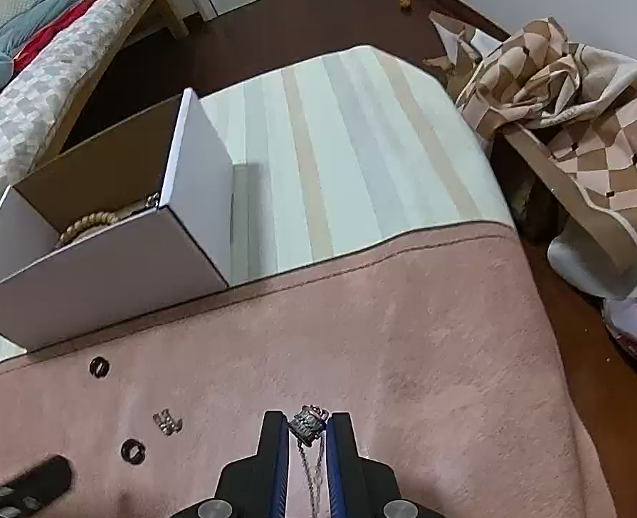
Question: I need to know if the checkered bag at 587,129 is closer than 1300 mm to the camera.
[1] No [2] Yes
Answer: [2] Yes

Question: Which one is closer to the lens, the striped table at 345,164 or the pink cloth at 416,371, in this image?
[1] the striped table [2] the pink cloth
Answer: [2] the pink cloth

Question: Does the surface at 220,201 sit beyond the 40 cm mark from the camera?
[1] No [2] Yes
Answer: [1] No

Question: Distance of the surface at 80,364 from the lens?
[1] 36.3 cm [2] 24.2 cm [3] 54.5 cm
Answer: [2] 24.2 cm

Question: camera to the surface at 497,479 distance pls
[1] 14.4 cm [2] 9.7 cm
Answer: [1] 14.4 cm

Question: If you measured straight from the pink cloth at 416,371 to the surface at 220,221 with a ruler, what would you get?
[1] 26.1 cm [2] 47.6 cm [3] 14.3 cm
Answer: [3] 14.3 cm

